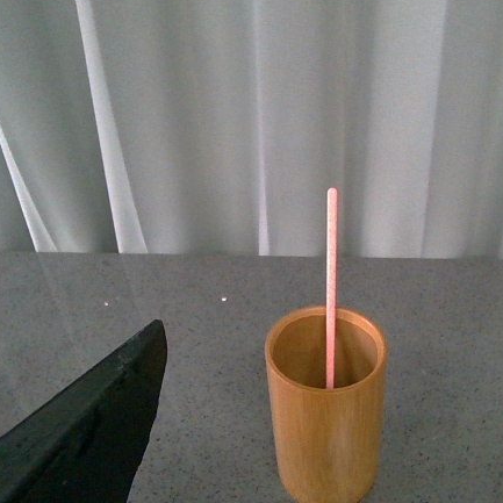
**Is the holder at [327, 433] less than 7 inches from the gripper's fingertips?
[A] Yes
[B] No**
B

